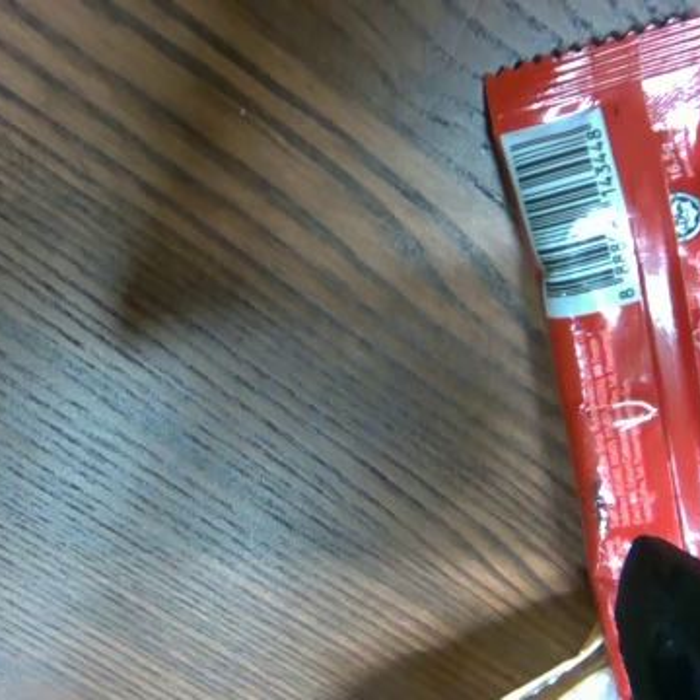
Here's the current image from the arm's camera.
Operator: Suppose the white barcode was the goal and the gripper had been traveling to the left as the camera sees it. Has it overshot or stopped short?
Robot: overshot
Operator: To move the red stick packet located at (601, 107) off the picture by the shortest route, should it be slid left or right?
Robot: right
Operator: Would a small leftward shift of the gripper, as seen by the wrist camera, take it away from or toward the red stick packet located at (601, 107)?
Robot: away from
